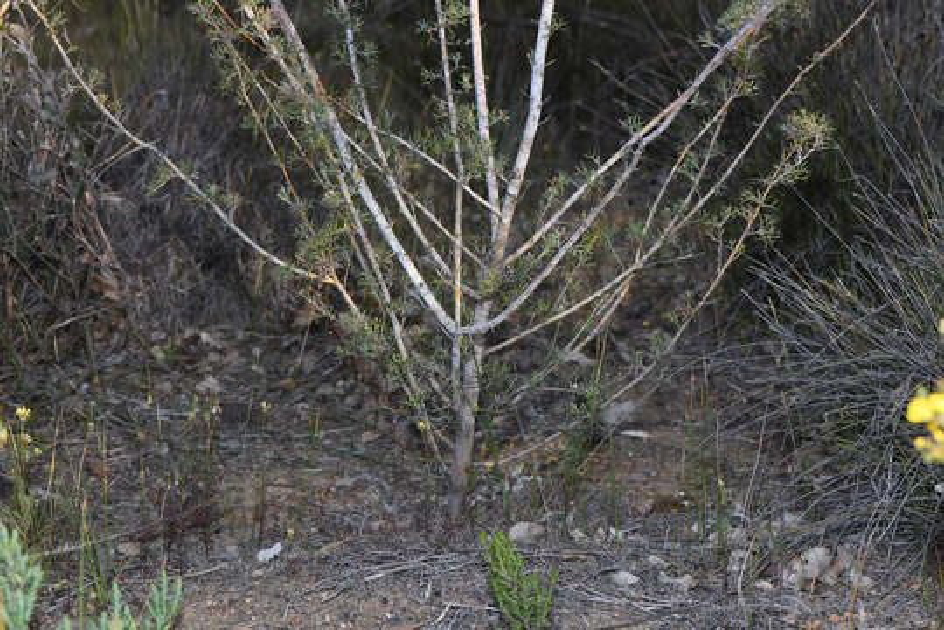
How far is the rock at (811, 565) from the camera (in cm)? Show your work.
Endpoints: (783, 582), (832, 554)
Real size ≈ 13.9 cm
Size in pixels = √((832 − 783)² + (582 − 554)²) = 56 px
Focal length ≈ 1020 px
Depth = focal length × real size ÷ size in pixels = 1020 × 13.9 ÷ 56 = 253.2 cm
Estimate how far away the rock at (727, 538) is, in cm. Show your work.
Endpoints: (708, 540), (748, 536)
Real size ≈ 10.6 cm
Size in pixels = √((748 − 708)² + (540 − 536)²) = 40 px
Depth = focal length × real size ÷ size in pixels = 1020 × 10.6 ÷ 40 = 270.3 cm
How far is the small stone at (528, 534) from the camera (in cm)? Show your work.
Endpoints: (508, 532), (545, 532)
Real size ≈ 10.2 cm
Size in pixels = 545 − 508 = 37 px
Depth = focal length × real size ÷ size in pixels = 1020 × 10.2 ÷ 37 = 281.2 cm
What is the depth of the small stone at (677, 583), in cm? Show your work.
Endpoints: (658, 580), (696, 583)
Real size ≈ 9.2 cm
Size in pixels = √((696 − 658)² + (583 − 580)²) = 38 px
Depth = focal length × real size ÷ size in pixels = 1020 × 9.2 ÷ 38 = 246.9 cm
